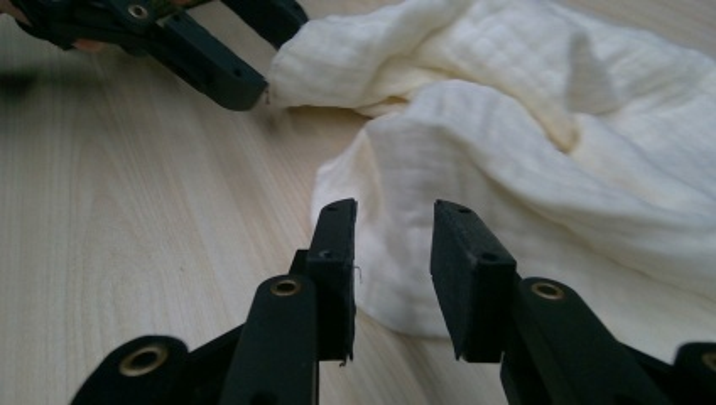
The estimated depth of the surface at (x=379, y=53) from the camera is 17.2 centimeters.
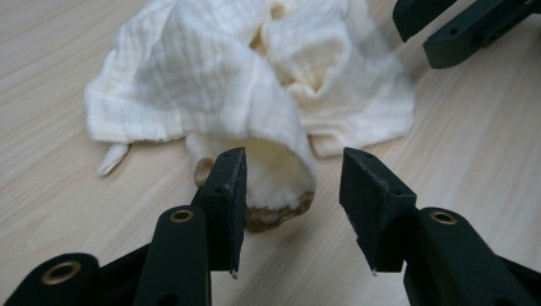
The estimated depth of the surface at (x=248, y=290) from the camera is 11.7 centimeters.
